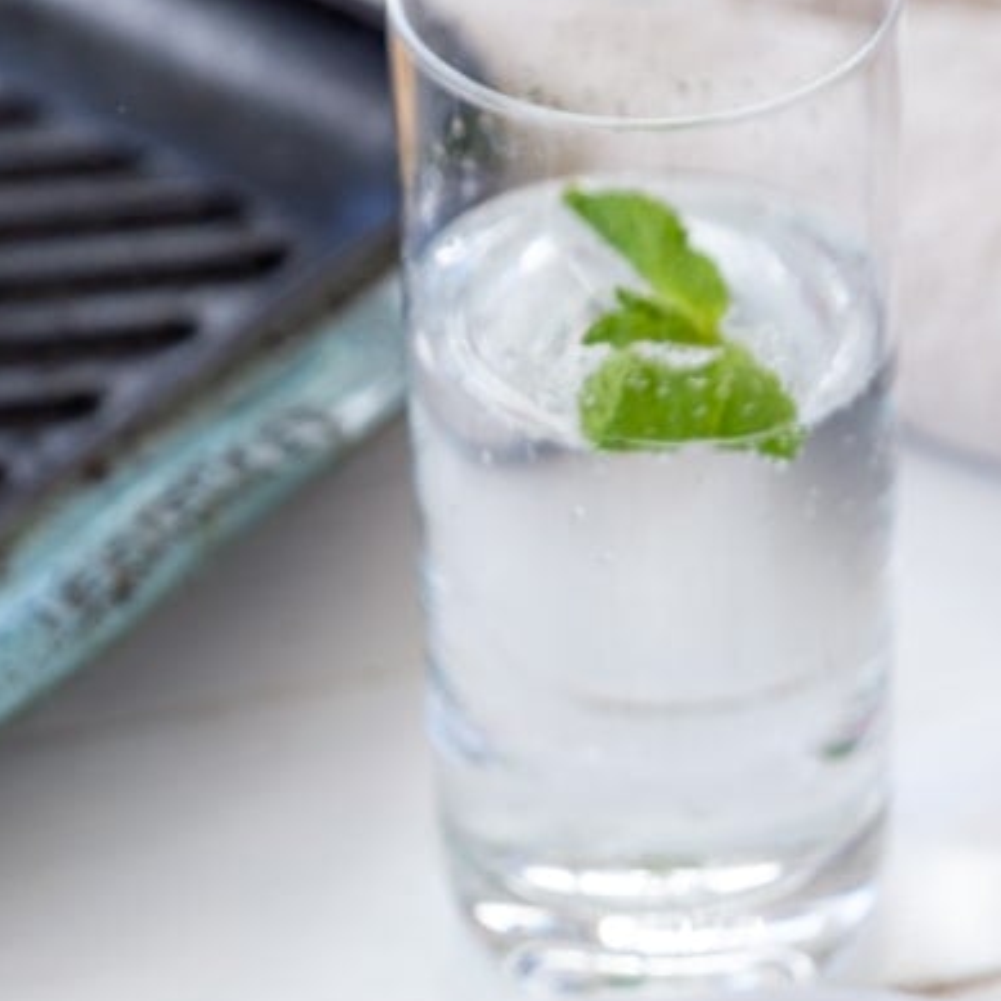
Please tell me the depth of point (312, 611) as seen from the camera. Give it in millimeters. Answer: 782 millimeters.
Is point (150, 796) or the mint sprig at (675, 328) the nearer one? Answer: The mint sprig at (675, 328).
What is the distance between the camera and point (786, 230), in millimeters? Answer: 651 millimeters.
If I'm looking through this camera, how far away is point (14, 369), in millimeters? Answer: 771 millimeters.
What's the as-the-crow-flies distance from the mint sprig at (675, 328) to point (786, 230), in millimeters? Answer: 26 millimeters.
Find the distance between point (14, 369) and point (150, 796). Give it in millimeters. Answer: 79 millimeters.
